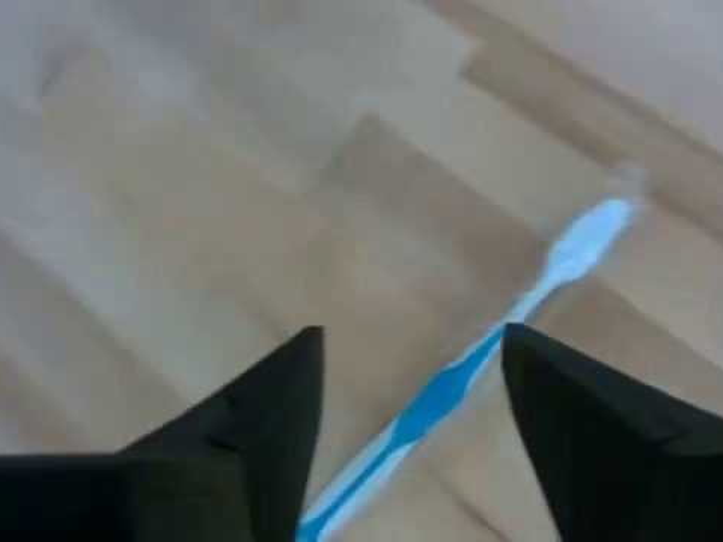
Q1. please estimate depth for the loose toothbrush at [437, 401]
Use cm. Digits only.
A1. 18.3

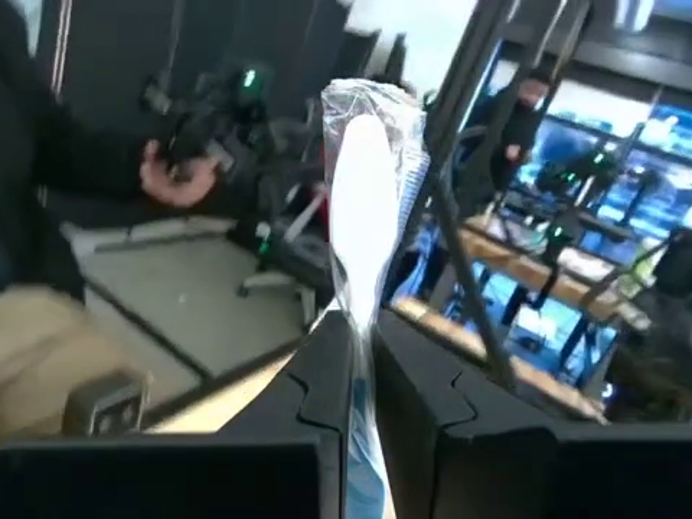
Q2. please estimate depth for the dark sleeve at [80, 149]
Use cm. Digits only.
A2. 58.0

